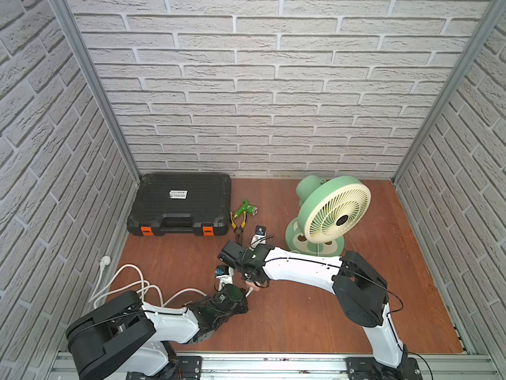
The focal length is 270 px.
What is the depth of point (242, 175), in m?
1.247
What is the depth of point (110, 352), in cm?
43.0
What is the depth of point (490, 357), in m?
0.783
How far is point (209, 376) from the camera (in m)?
0.749
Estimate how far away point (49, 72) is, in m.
0.725
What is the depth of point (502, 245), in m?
0.736
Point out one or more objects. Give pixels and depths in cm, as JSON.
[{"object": "black plastic tool case", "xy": [170, 203], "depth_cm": 105.8}, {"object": "green spray nozzle", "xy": [245, 206], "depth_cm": 109.4}]
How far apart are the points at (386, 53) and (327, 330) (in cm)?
88.0
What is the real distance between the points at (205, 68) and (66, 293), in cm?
81.9
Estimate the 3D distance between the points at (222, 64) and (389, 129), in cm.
68.4
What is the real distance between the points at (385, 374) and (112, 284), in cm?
83.9
